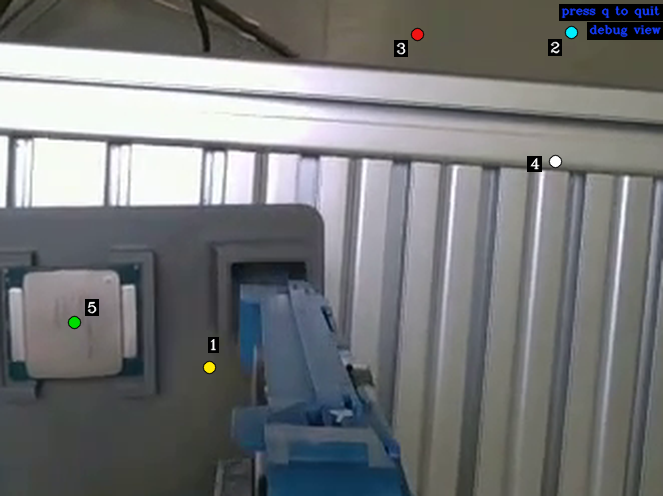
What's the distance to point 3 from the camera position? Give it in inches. 46.8in
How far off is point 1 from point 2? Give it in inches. 42.4in
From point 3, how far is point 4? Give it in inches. 34.6in
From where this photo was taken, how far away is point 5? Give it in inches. 11.7in
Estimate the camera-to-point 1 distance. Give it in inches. 12.6in
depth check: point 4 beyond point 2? No
